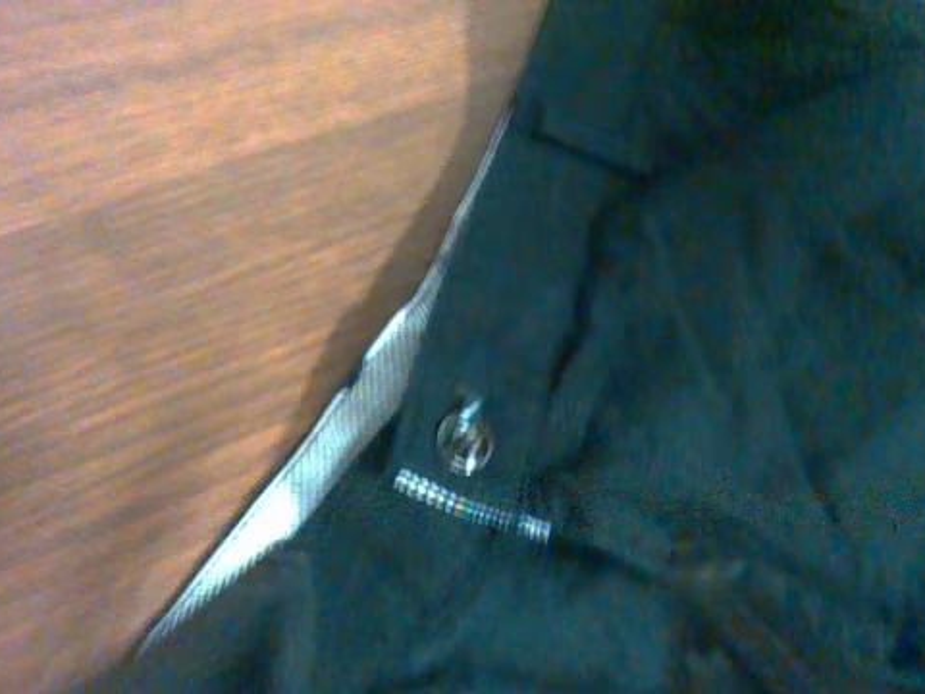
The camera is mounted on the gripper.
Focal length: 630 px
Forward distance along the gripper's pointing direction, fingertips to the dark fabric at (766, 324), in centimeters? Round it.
The dark fabric at (766, 324): 12 cm.

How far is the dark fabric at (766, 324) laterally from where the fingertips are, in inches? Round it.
Estimate: 4 in to the right.

